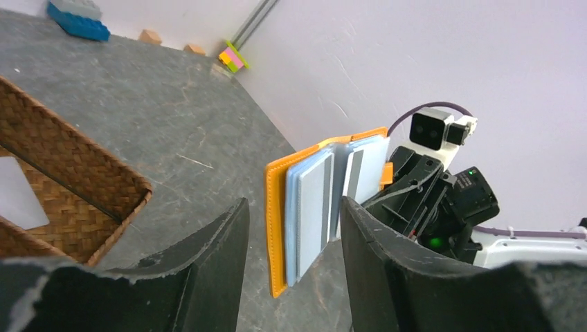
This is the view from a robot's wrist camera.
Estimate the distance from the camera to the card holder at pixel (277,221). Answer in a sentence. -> The camera is 0.200 m from the card holder at pixel (277,221).
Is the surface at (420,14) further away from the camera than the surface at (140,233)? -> yes
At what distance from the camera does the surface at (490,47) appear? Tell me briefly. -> About 0.661 m from the camera.
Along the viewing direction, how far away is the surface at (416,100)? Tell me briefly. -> Around 0.742 m.
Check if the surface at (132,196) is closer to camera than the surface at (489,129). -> yes
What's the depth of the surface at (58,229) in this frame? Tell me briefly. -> 0.294 m.
